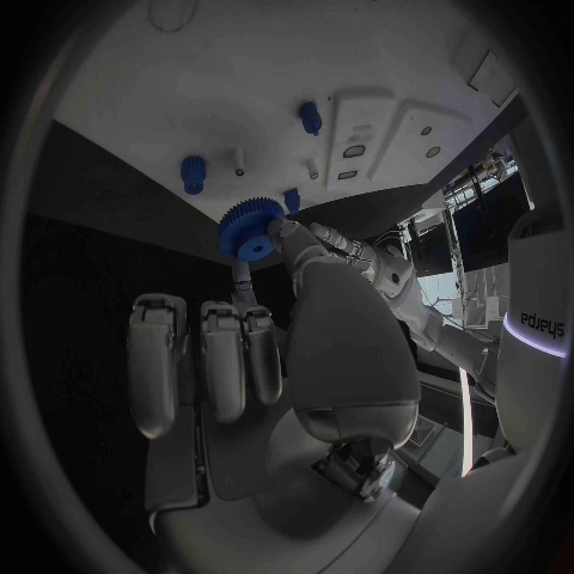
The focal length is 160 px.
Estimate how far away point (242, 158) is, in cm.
11.5
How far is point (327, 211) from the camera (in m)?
0.28
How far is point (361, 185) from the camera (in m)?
0.21
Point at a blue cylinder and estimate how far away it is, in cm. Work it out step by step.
Position in the image: (194, 172)
Edge pixels: (193, 156), (193, 194)
Apparent span = 194 - 156 = 38 px
True span ≈ 2.6 cm
Distance from the camera = focal length * true span / apparent span = 160 * 2.6 / 38 = 10.9 cm
